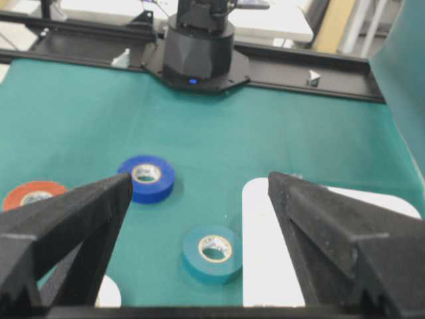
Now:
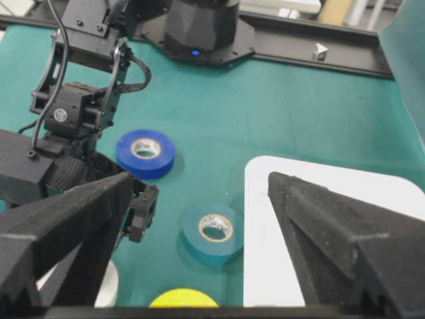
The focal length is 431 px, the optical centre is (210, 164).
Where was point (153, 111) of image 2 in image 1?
[153, 138]
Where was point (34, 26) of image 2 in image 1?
[38, 60]
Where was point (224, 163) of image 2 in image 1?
[223, 186]
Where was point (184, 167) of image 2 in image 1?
[184, 191]
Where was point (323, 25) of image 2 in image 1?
[315, 53]
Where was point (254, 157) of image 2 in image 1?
[251, 179]
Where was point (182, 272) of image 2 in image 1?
[183, 292]
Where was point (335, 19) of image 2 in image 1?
[329, 47]
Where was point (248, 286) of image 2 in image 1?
[247, 303]
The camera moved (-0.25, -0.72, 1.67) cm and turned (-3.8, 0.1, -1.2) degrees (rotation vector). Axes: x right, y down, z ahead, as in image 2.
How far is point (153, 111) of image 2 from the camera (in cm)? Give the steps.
Same point in image 1: (153, 138)
Lens distortion: small
Corrected for the turn = (153, 138) rotated by (3.8, -0.1, 1.2) degrees = (153, 108)
Disparity in y = 108 - 111 = -3 px, too small to triangulate
Depth ≈ 59.8 cm
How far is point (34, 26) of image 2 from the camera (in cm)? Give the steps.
Same point in image 1: (38, 60)
Lens distortion: small
Corrected for the turn = (38, 60) rotated by (3.8, -0.1, 1.2) degrees = (36, 25)
Disparity in x = 36 - 34 = 2 px, too small to triangulate
Depth ≈ 70.9 cm
